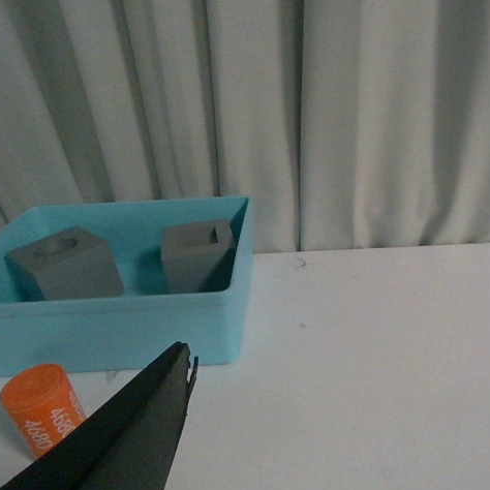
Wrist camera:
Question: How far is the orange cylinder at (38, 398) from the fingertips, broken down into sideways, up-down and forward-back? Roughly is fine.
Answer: Shift 22 centimetres left, 19 centimetres down and 14 centimetres forward.

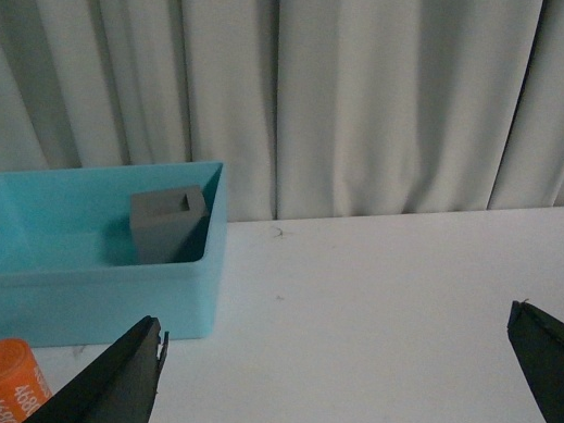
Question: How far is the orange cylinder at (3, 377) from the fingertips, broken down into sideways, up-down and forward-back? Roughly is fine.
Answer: Shift 22 centimetres left, 19 centimetres down and 14 centimetres forward.

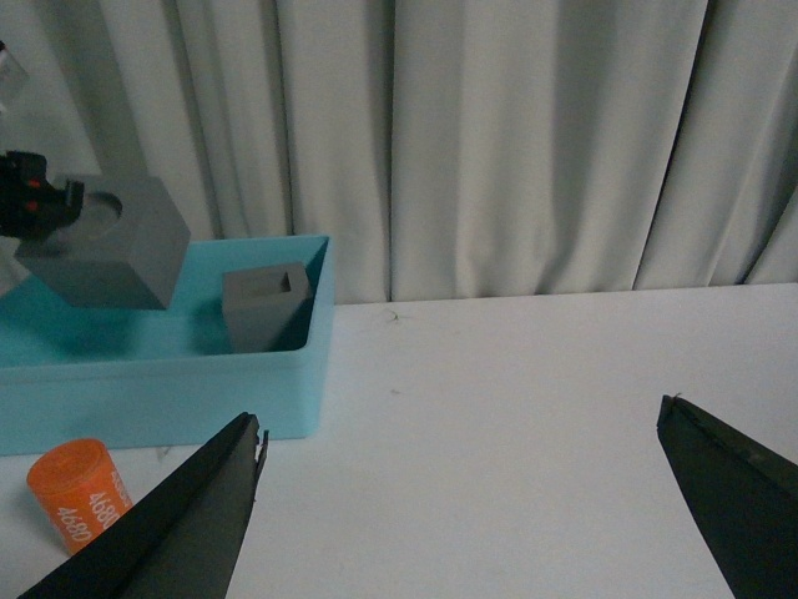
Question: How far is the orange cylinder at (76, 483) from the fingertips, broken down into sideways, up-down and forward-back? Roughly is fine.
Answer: Shift 22 centimetres left, 19 centimetres down and 14 centimetres forward.

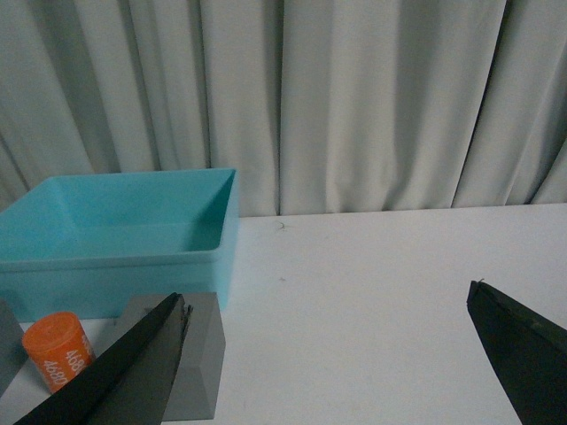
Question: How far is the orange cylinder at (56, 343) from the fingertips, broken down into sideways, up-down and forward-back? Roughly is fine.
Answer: Shift 22 centimetres left, 19 centimetres down and 14 centimetres forward.

